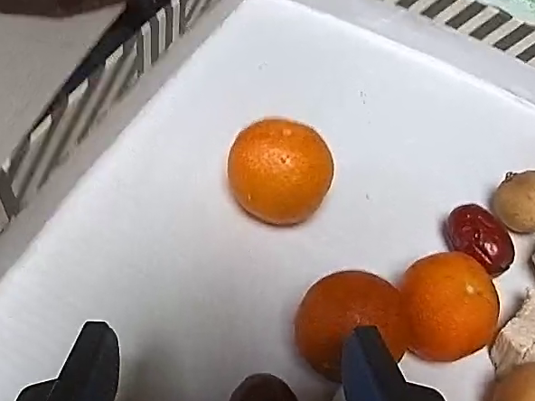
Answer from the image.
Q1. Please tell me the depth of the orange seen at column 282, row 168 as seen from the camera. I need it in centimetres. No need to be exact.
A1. 17 cm

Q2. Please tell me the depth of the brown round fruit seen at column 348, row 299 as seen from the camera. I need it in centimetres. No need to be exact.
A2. 14 cm

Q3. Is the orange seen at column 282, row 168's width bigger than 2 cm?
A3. yes

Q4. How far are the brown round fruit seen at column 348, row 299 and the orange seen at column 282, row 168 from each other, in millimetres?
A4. 47 mm

